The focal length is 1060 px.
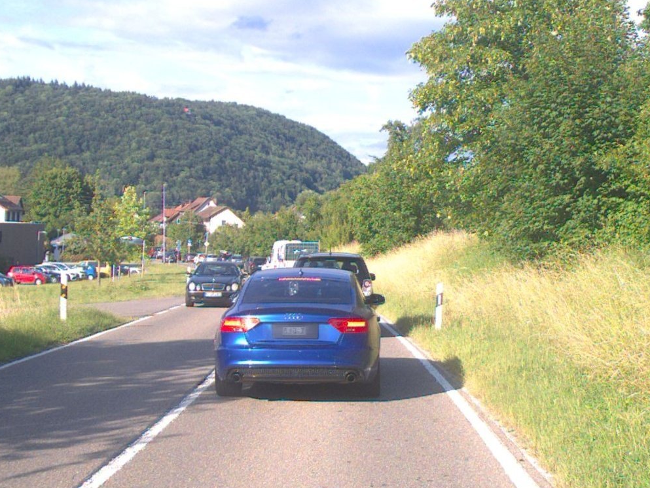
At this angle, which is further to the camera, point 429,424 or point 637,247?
point 637,247

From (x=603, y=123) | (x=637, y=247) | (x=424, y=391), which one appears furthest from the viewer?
(x=603, y=123)

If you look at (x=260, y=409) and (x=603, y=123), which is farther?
(x=603, y=123)

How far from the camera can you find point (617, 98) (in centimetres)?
2771

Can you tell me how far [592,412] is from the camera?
904 centimetres

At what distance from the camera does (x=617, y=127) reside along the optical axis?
28130 millimetres

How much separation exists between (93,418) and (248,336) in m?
1.73

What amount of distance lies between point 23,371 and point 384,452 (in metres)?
7.41

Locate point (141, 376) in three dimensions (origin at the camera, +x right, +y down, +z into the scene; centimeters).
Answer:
(-234, 161, 1372)

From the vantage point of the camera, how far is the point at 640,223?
26556 mm

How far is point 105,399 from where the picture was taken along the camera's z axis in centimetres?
1153

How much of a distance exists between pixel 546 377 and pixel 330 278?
2.62 meters

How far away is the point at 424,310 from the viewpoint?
26.3 meters

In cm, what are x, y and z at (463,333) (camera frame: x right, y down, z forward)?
(243, 149, 1848)

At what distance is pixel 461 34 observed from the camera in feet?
119

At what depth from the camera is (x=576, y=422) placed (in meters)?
8.81

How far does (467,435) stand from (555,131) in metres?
20.3

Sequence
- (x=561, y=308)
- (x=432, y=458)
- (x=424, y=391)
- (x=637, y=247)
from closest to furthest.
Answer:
(x=432, y=458)
(x=424, y=391)
(x=561, y=308)
(x=637, y=247)

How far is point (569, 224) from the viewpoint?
28.6 m

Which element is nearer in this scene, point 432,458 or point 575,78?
point 432,458

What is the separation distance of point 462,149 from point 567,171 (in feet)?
21.4

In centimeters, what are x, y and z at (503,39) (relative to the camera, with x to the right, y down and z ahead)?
(586, -639, 3439)

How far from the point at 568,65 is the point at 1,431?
899 inches
